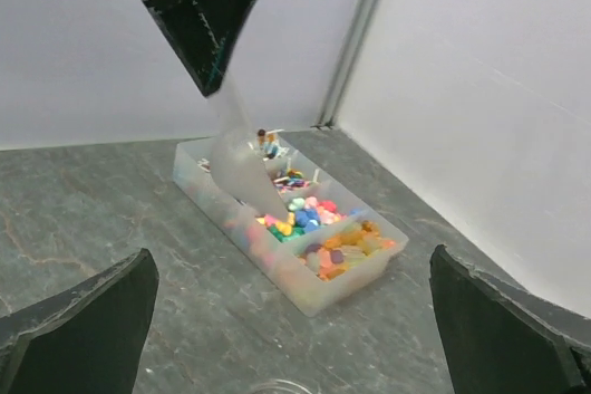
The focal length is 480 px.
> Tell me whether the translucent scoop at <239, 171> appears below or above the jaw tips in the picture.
Above.
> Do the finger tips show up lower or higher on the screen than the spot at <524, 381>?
Higher.
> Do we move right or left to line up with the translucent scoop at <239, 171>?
Left.
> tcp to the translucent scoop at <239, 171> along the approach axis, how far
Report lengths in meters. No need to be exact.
About 0.18 metres.
